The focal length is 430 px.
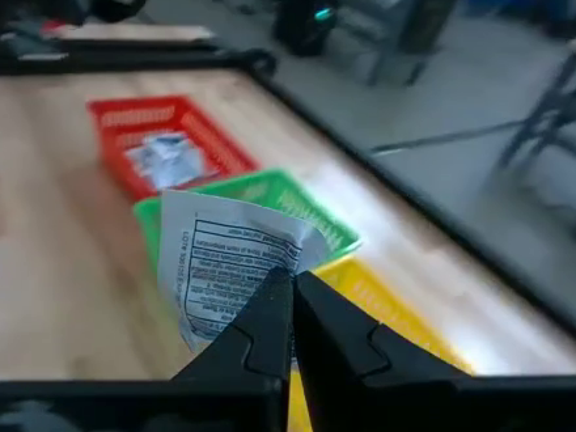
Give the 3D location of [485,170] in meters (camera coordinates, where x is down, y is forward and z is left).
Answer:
(-0.292, 2.839, -1.272)

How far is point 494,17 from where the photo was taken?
4.894 m

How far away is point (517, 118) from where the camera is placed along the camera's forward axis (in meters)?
3.731

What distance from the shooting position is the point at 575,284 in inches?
83.50

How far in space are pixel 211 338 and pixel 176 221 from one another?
0.107 ft

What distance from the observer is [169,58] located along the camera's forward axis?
0.644 m

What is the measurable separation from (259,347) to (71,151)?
43.3 cm

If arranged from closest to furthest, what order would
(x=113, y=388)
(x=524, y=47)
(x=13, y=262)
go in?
(x=113, y=388)
(x=13, y=262)
(x=524, y=47)

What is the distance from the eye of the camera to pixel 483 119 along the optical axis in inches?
139.48

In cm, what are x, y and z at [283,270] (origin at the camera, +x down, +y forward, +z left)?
(1.3, 10.5, 0.1)

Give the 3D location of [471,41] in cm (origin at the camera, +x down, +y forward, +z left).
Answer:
(-198.1, 495.0, -207.7)

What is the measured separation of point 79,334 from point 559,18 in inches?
217.14

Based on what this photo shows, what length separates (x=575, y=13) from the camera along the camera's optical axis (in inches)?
172.78

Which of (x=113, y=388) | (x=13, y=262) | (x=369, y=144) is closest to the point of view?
(x=113, y=388)

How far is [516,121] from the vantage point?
3.764 metres

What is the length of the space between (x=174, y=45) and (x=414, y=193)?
0.452 m

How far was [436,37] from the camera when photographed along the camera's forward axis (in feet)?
11.431

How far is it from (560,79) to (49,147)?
3.058 m

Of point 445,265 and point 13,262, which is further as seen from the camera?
point 445,265

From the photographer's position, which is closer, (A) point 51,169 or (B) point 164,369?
(B) point 164,369

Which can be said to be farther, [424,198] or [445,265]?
[424,198]

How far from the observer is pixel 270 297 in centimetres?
8.6

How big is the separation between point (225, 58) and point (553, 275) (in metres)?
2.060
